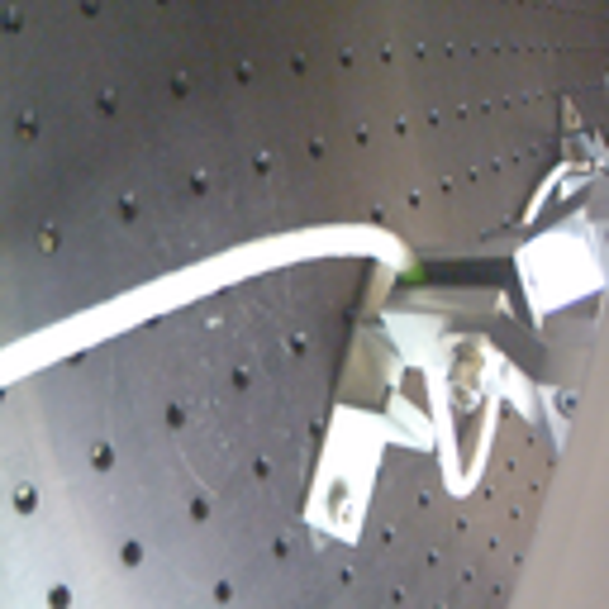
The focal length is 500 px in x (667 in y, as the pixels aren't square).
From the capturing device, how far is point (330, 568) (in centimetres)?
18.2

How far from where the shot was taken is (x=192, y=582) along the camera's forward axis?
149 millimetres

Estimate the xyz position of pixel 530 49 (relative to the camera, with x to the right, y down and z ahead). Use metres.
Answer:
(0.153, -0.126, 0.293)

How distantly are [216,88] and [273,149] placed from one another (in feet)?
0.086

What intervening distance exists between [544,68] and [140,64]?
0.276 metres

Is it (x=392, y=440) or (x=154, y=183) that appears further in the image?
(x=392, y=440)

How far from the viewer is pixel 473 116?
24.3cm

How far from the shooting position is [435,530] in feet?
0.719

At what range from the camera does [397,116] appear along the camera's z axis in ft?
0.684

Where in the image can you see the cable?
(216, 283)

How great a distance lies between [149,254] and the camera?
0.472 ft

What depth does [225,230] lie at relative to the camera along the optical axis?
159 mm

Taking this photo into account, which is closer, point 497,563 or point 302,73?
point 302,73

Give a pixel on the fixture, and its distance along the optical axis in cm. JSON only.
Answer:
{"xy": [378, 411], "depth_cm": 16.5}

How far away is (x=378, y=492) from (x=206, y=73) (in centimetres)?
13.7

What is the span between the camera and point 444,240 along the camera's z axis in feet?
0.741

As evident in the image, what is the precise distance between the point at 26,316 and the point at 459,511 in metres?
0.201

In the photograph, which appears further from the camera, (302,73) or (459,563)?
(459,563)

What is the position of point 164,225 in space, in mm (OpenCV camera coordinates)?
(-41, -18, 147)
